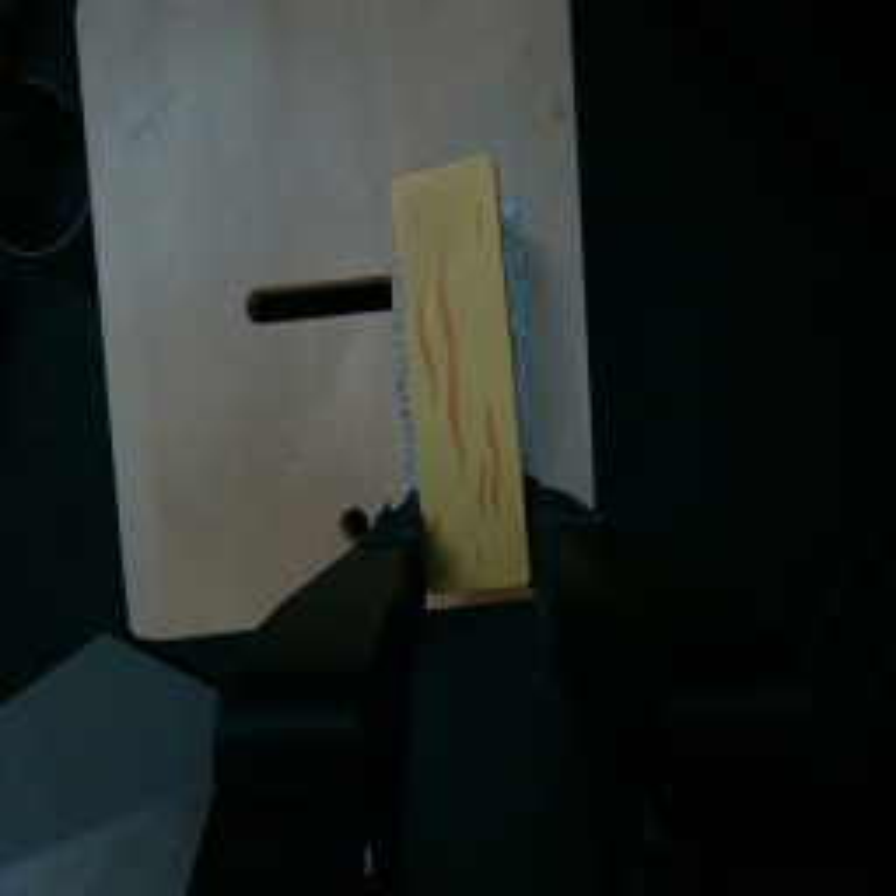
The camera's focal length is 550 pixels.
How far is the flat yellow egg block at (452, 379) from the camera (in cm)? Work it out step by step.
Physical size ≈ 2.4 cm
Opposite edges: (406, 383), (514, 374)
Size in pixels = √((514 - 406)² + (383 - 374)²) = 108 px
Distance from the camera = focal length × physical size / size in pixels = 550 × 2.4 / 108 = 12.2 cm
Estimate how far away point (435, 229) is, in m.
0.122
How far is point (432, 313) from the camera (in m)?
0.123
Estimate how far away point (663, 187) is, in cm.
29.1
